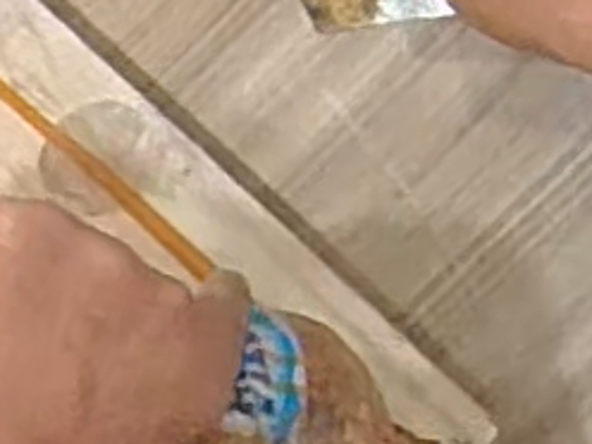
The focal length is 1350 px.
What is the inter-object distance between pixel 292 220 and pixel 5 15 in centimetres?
15.3

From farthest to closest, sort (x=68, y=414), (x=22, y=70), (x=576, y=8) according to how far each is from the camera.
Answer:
1. (x=22, y=70)
2. (x=576, y=8)
3. (x=68, y=414)

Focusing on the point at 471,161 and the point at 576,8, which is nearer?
the point at 576,8

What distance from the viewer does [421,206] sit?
0.603 metres

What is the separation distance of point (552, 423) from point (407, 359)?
0.250 feet

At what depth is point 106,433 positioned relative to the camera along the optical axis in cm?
32.0

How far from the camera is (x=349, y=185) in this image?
1.983ft

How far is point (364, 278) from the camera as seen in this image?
60.2cm

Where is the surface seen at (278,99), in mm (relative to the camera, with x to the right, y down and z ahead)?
(-8, -56, 609)

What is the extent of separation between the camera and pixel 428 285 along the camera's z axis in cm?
60.2

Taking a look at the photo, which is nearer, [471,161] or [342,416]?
[342,416]

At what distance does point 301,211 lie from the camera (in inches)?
23.75

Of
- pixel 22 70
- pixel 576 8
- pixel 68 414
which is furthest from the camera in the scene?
pixel 22 70

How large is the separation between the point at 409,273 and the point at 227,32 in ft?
0.446

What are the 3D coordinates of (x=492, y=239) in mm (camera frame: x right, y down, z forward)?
(86, 7, 602)

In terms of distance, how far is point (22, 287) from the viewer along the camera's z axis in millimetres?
314

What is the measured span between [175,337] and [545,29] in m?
0.136

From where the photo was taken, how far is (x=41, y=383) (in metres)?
0.310

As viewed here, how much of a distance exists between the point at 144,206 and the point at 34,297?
0.254 meters

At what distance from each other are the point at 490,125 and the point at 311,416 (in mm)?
246

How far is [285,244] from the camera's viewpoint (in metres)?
0.570

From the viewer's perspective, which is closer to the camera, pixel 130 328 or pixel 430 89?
pixel 130 328

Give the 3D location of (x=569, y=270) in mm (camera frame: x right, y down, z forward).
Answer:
(119, 21, 606)
